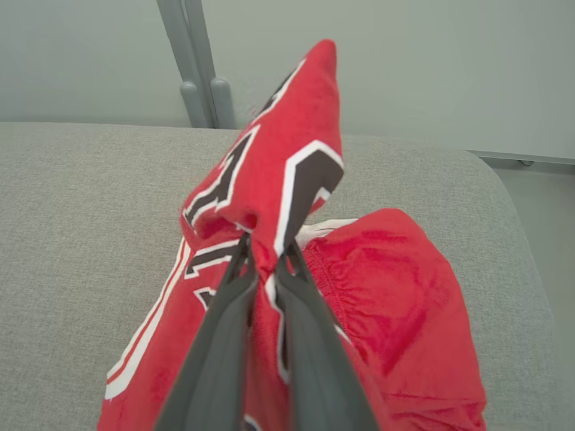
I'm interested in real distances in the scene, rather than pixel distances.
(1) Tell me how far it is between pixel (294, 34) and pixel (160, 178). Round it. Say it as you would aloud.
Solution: Thirteen inches.
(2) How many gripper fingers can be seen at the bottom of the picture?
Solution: There are two gripper fingers.
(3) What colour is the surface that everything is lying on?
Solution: Grey
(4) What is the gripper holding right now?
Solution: It is holding a piece of red fabric with black and white trim.
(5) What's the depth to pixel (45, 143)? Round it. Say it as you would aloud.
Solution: Twelve inches.
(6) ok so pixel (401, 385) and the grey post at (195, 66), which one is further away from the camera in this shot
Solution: The grey post at (195, 66).
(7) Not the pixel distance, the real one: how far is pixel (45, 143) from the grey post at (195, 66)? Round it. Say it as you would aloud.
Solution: Twelve inches.
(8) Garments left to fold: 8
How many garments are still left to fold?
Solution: There are 8 garments left to fold.
